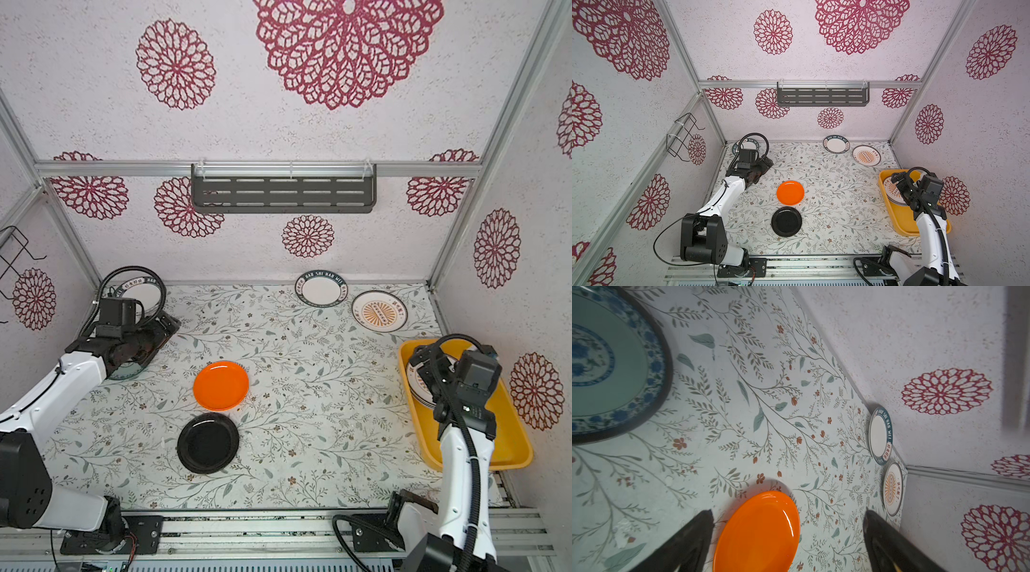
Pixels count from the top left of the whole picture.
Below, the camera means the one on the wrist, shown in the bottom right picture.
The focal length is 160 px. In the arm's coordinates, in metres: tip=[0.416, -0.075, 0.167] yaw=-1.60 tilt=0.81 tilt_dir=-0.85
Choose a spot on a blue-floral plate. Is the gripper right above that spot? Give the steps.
Blue-floral plate: at (610, 360)
Where the gripper would land: (713, 472)
Gap right in the picture ≈ -0.103 m
Gap up in the picture ≈ 0.121 m
Picture right, in the arm's axes = (cos(yaw), sin(yaw)) = (cos(-1.60), sin(-1.60)) = (-0.029, -1.000)
Picture up, in the arm's axes = (-sin(yaw), cos(yaw)) = (1.000, -0.029)
Move = gap right · picture right + gap up · picture up = -0.103 · (-0.029, -1.000) + 0.121 · (1.000, -0.029) = (0.124, 0.099) m
New position = tip + move = (0.416, -0.075) + (0.124, 0.099) = (0.540, 0.024) m
Distance to move = √(0.124² + 0.099²) = 0.159 m
Lined up (within 0.02 m)? 0.159 ≥ 0.02, so no
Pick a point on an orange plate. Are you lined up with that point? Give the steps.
Orange plate: at (758, 534)
Where the gripper would land: (713, 472)
Gap right in the picture ≈ 0.069 m
Gap up in the picture ≈ -0.100 m
Picture right, in the arm's axes = (cos(yaw), sin(yaw)) = (cos(-1.60), sin(-1.60)) = (-0.029, -1.000)
Picture up, in the arm's axes = (-sin(yaw), cos(yaw)) = (1.000, -0.029)
Move = gap right · picture right + gap up · picture up = 0.069 · (-0.029, -1.000) + (-0.100) · (1.000, -0.029) = (-0.102, -0.066) m
New position = tip + move = (0.416, -0.075) + (-0.102, -0.066) = (0.314, -0.141) m
Distance to move = √((-0.102)² + (-0.066)²) = 0.121 m
Lined up (within 0.02 m)? 0.121 ≥ 0.02, so no
